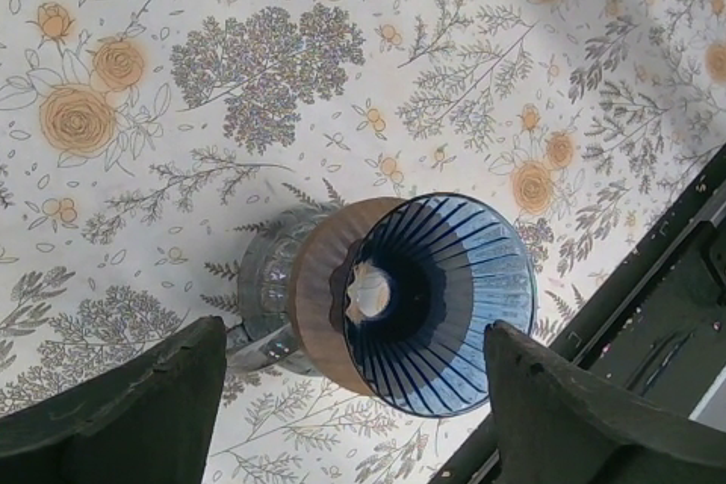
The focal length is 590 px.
How should I move, left or right, to get my gripper in line with the blue ribbed cone dripper at <442, 266>?
A. right
B. left
A
How far does the hand have to reach forward to get level with the blue ribbed cone dripper at <442, 266>?
A. 11 cm
B. 5 cm
C. 2 cm
A
